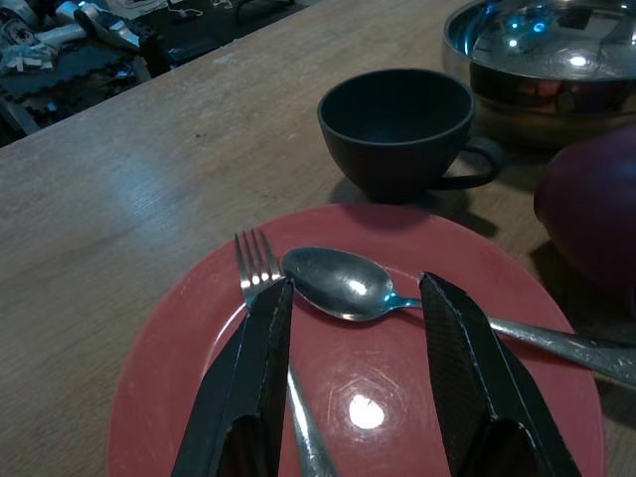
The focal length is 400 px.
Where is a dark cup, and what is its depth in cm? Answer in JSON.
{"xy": [381, 126], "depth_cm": 29.7}
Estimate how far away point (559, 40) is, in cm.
32.8
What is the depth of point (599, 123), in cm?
25.2
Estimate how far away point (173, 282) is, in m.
0.260
